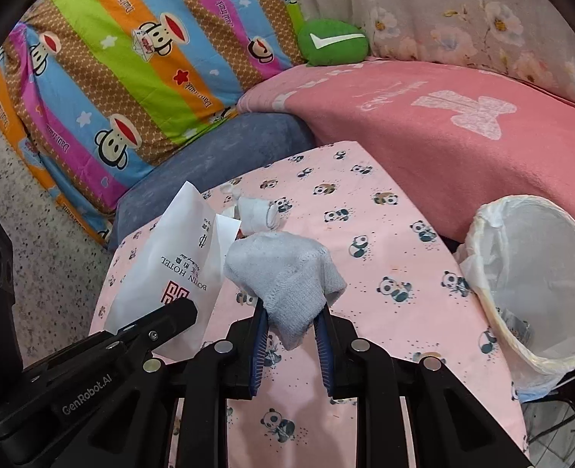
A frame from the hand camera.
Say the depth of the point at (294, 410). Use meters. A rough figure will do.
0.17m

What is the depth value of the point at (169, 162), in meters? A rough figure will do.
0.85m

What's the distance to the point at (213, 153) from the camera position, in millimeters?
718mm

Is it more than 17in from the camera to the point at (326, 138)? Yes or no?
yes

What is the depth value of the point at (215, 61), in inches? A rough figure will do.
30in

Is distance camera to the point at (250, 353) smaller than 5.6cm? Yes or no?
no

